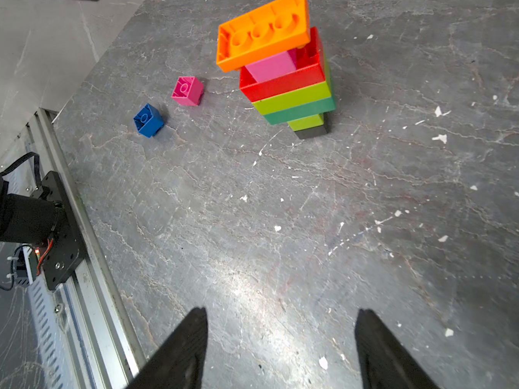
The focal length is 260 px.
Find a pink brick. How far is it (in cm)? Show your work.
Position in the image: (266, 69)
Edge pixels: (251, 74), (295, 59)
Apparent span = √((295 - 251)² + (74 - 59)²) = 46 px
True span ≈ 3.3 cm
Distance = focal length × true span / apparent span = 260 × 3.3 / 46 = 18.7 cm
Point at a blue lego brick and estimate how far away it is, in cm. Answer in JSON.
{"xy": [149, 120], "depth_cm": 36.3}
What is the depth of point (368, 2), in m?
0.299
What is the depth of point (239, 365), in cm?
23.9
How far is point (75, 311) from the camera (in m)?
0.342
